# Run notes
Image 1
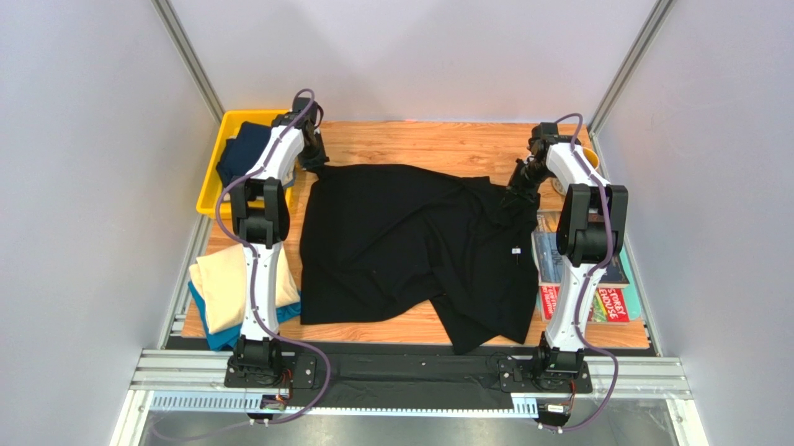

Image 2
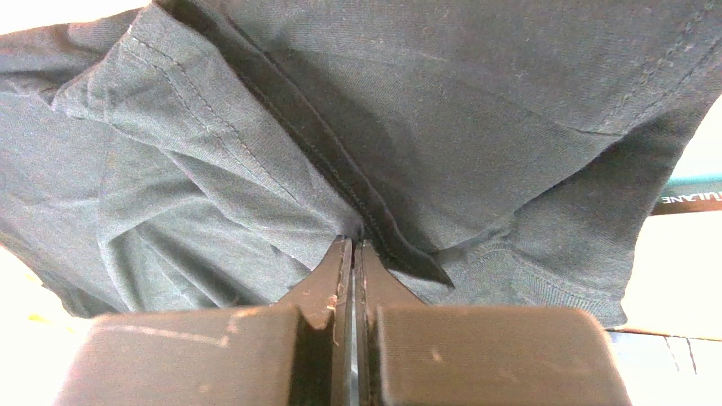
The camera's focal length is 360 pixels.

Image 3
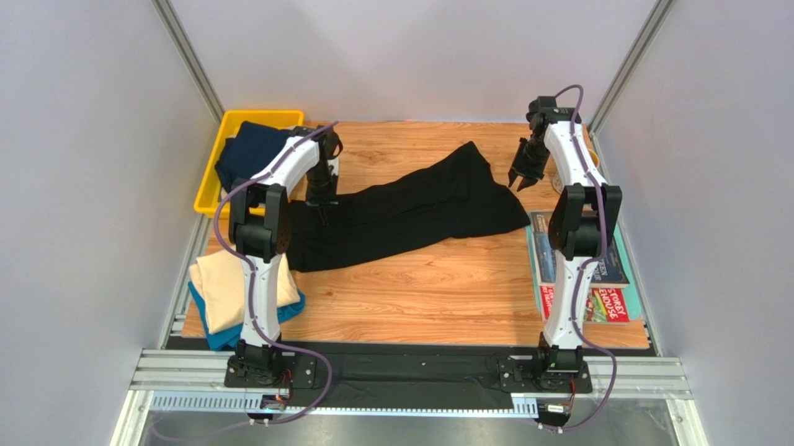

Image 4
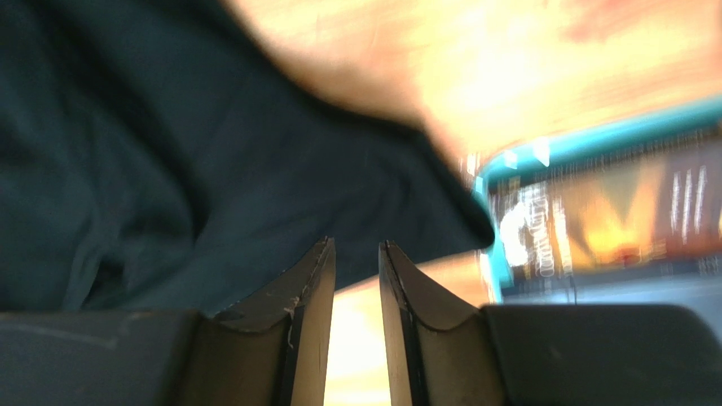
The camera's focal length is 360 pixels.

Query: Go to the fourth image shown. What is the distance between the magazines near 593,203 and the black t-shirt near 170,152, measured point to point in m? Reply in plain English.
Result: The segment joining the magazines near 593,203 and the black t-shirt near 170,152 has a length of 0.243 m.
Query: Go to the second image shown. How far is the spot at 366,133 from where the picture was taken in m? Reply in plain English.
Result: In camera coordinates, the spot at 366,133 has a depth of 0.144 m.
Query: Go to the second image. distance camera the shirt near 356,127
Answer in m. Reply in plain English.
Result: The camera sees the shirt near 356,127 at a depth of 0.144 m.
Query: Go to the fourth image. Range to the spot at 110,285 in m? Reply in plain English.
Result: The spot at 110,285 lies at roughly 0.292 m from the camera.
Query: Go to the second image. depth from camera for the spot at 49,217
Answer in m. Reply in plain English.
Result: From where the picture was taken, the spot at 49,217 is about 0.323 m away.
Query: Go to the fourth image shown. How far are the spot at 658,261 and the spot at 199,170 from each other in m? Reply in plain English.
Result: Between the spot at 658,261 and the spot at 199,170, the distance is 0.277 m.
